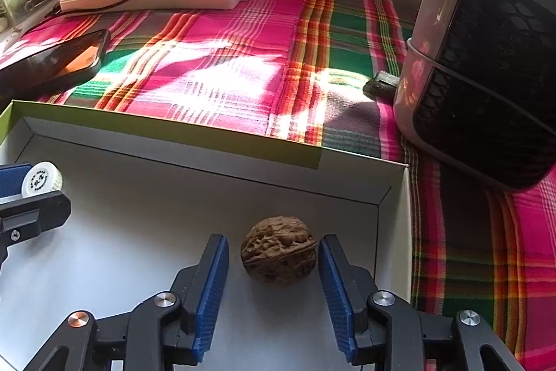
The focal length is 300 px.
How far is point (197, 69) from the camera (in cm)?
20.5
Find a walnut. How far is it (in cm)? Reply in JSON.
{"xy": [278, 250], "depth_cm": 10.7}
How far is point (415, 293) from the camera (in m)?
0.121
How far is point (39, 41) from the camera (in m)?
0.260
